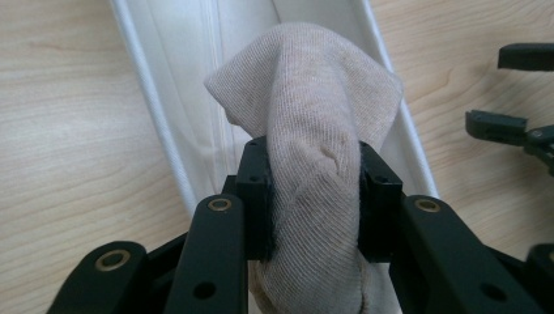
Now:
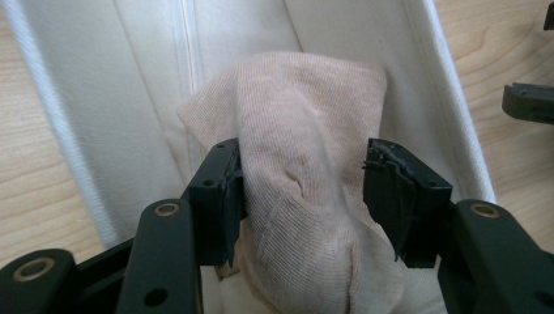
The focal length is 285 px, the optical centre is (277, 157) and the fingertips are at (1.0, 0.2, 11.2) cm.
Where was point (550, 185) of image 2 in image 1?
[511, 197]
